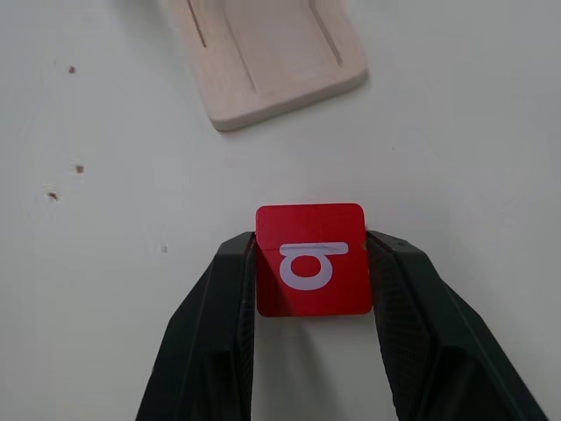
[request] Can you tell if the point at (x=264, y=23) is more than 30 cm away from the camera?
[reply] No.
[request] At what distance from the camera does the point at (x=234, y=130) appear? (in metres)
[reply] Roughly 0.133 m from the viewpoint.
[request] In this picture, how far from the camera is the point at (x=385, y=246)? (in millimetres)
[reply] It's 84 mm away.
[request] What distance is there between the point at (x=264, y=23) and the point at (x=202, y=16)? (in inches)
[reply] 1.0 in or so.
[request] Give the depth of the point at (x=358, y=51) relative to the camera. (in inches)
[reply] It's about 5.3 in away.
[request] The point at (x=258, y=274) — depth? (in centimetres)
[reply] It's about 9.5 cm away.
